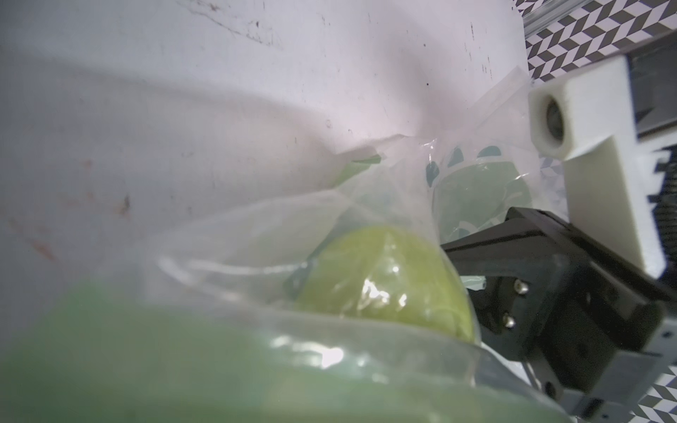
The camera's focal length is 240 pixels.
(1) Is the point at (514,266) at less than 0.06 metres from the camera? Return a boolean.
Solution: false
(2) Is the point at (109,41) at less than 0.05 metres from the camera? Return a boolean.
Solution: false
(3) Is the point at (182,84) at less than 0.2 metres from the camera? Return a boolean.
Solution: true
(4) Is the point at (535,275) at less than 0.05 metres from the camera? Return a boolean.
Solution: false
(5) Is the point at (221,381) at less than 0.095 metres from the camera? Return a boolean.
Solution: true
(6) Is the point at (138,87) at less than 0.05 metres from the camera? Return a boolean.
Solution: false
